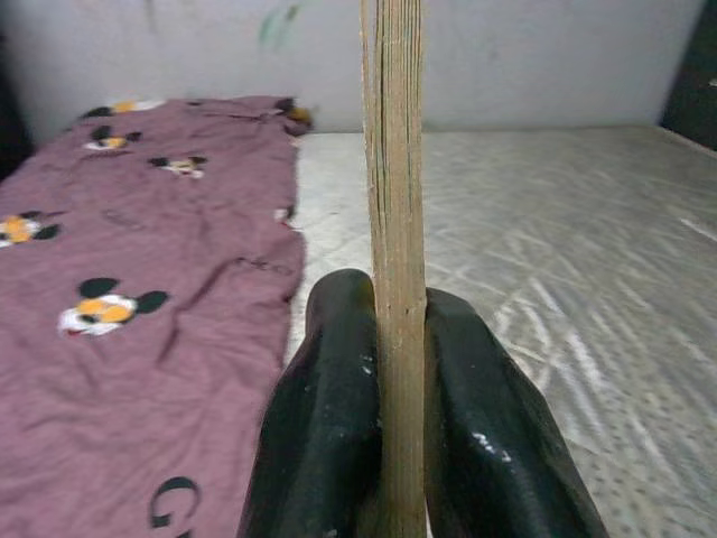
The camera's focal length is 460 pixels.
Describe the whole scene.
Two dark gripper fingers hold a thin, upright tan object with lines running along its length. Behind it is a pale, shiny patterned surface, with a wrinkled cloth printed with cartoon mouse faces spread on the left. A plain pale wall stands at the back.
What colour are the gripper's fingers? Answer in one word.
Black
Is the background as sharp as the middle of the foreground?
No, the background looks softer and blurrier than the foreground.
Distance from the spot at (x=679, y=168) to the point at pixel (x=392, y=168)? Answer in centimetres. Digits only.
129.9
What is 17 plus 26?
17 plus 26 is 43.
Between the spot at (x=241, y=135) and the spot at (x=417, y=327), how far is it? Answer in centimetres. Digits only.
116.7
